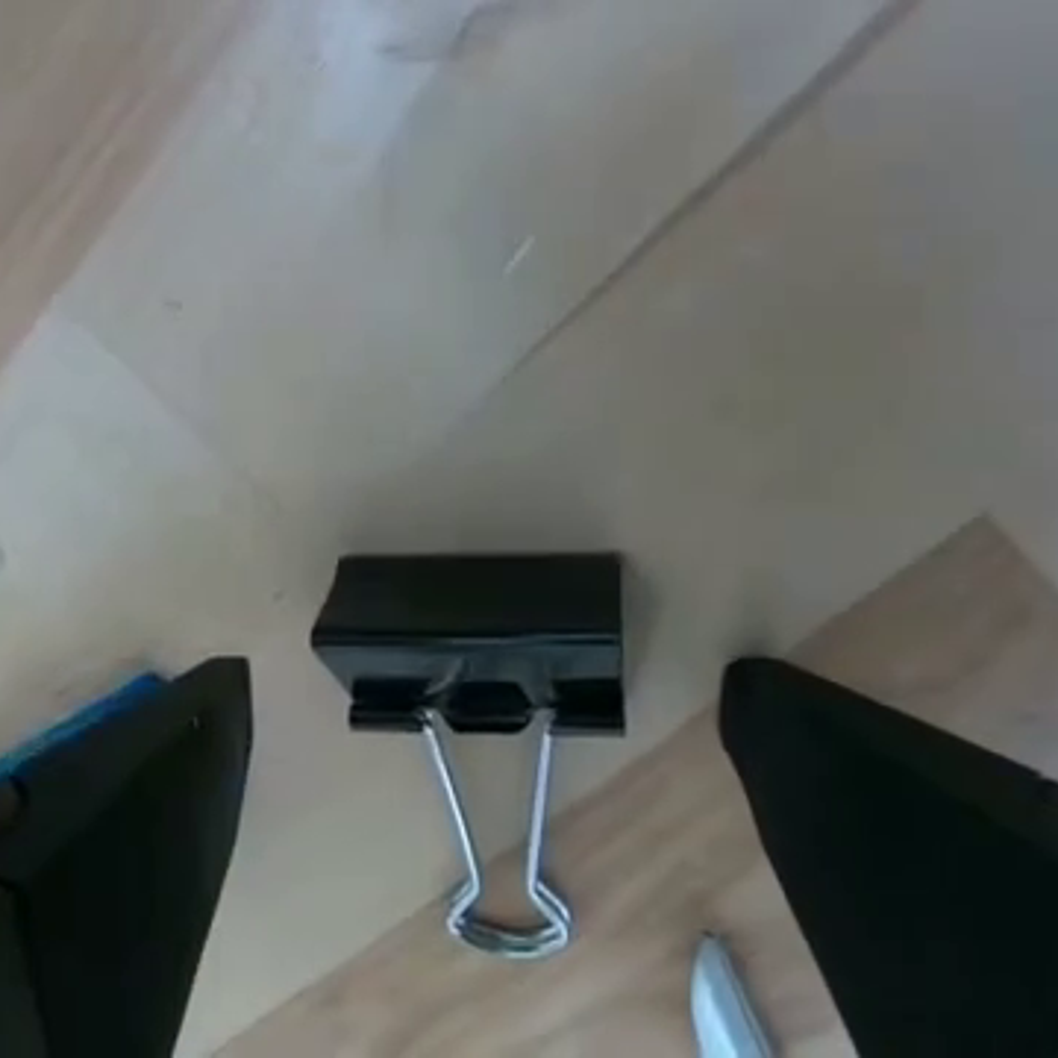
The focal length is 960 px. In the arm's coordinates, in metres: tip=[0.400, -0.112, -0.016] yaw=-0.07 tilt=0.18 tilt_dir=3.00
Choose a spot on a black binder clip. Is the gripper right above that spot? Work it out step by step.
Black binder clip: at (468, 645)
Going straight down, the gripper lands at: (502, 703)
Error right in the picture: about -0.002 m
Error up in the picture: about 0.015 m
Picture right, in the arm's axes = (cos(yaw), sin(yaw)) = (cos(-0.07), sin(-0.07)) = (0.998, -0.070)
Picture up, in the arm's axes = (-sin(yaw), cos(yaw)) = (0.070, 0.998)
Move = error right * picture right + error up * picture up = -0.002 * (0.998, -0.070) + 0.015 * (0.070, 0.998) = (-0.001, 0.015) m
Goal = tip + move = (0.400, -0.112) + (-0.001, 0.015) = (0.399, -0.097) m
Distance to move = sqrt((-0.001)^2 + 0.015^2) = 0.015 m
Lined up (within 0.02 m)? 0.015 < 0.02, so yes
